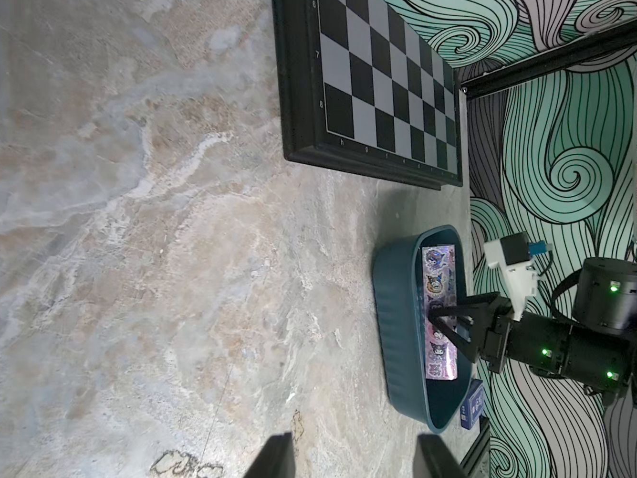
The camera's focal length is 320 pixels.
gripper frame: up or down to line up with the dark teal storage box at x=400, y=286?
Down.
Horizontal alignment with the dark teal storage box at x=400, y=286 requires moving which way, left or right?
Right.
